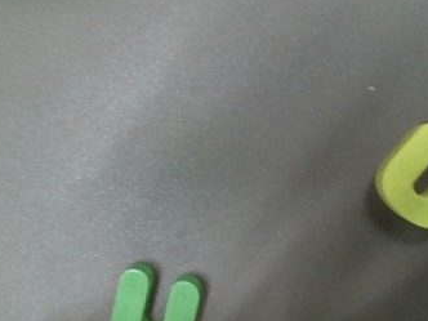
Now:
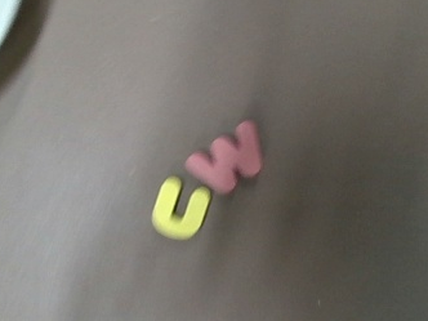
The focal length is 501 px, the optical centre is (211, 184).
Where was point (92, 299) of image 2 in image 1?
[228, 264]
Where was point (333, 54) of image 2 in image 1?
out of view
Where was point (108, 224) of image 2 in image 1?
[300, 160]
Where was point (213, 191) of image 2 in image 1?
out of view
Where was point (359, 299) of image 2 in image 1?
out of view
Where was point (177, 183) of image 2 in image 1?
out of view
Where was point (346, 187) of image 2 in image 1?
out of view
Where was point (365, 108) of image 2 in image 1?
out of view
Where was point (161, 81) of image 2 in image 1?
out of view
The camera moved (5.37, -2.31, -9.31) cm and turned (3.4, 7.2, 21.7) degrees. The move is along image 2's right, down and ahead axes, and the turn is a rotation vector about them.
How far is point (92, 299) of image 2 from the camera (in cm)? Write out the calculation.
In image 1: (228, 264)
Lens distortion: small
Corrected for the turn = (228, 264) rotated by (-3.4, -7.2, -21.7) degrees = (201, 294)
Shift in x = 201 - 92 = 109 px
Pixels from centre = 201 - 211 = -10 px
Depth = (focal length × move right - pixels from centre × move ahead) / shift = (501 × 5.37 - (-10) × (-9.31)) / 109 = (2690.37 - 93.1) / 109 = 2597.27 / 109 = 23.8 cm
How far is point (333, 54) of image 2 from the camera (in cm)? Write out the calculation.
In image 1: out of view, so can't triangulate
Depth by eye ≈ 24.2 cm
